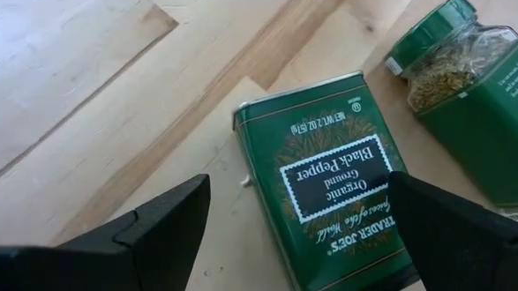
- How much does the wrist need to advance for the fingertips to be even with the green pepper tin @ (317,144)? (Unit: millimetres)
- Approx. 6 mm.
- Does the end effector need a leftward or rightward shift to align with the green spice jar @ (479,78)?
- Right.
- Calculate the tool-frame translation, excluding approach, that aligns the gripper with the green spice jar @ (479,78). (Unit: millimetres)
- Right by 76 mm and up by 37 mm.
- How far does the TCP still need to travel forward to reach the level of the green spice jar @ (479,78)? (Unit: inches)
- Approx. 0.9 in.
